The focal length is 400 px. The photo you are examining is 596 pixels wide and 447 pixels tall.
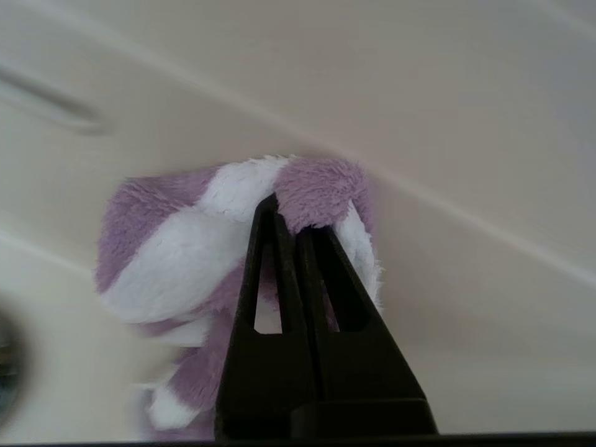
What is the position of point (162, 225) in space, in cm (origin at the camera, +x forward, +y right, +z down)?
(12.6, -4.4, 0.0)

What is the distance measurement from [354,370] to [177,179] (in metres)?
0.092

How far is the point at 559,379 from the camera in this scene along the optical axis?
7.85 inches

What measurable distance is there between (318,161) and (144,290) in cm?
7.2

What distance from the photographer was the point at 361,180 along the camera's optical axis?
0.138m

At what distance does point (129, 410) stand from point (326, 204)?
0.152 metres

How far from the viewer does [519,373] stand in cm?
20.2

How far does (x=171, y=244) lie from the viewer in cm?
12.6

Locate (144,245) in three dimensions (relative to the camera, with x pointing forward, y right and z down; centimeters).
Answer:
(12.6, -5.0, 0.7)

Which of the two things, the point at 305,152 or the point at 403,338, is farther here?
the point at 403,338

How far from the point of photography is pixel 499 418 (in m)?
0.201

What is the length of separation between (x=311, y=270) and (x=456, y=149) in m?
0.090

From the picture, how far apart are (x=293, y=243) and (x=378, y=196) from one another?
0.054 meters

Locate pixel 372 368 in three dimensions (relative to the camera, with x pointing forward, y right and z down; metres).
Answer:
(0.073, 0.013, 0.026)

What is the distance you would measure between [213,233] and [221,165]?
3.4cm

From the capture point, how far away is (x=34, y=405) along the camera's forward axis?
17.8 centimetres

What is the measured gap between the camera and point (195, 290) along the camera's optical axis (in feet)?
0.427

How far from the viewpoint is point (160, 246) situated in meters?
0.126

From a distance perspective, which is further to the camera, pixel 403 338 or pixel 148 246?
pixel 403 338

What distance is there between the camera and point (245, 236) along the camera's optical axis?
0.130 metres
